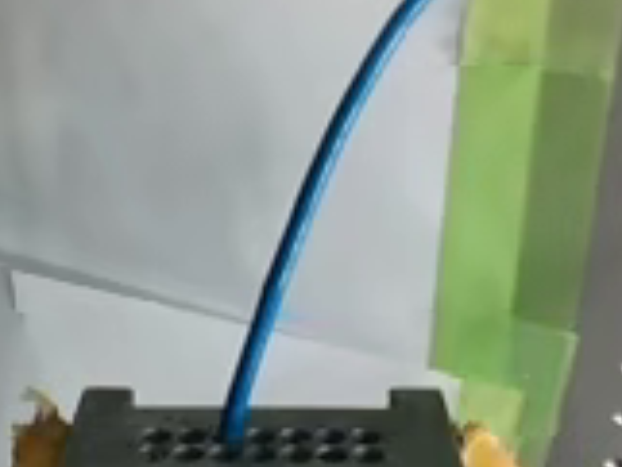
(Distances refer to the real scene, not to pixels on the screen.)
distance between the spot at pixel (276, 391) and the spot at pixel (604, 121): 6 inches
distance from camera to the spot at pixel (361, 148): 17 inches
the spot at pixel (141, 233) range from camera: 18 inches
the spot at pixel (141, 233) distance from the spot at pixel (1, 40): 4 inches
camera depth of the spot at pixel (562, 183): 16 inches
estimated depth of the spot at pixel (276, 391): 18 inches
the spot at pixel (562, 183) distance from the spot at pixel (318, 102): 4 inches
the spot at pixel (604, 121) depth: 16 inches
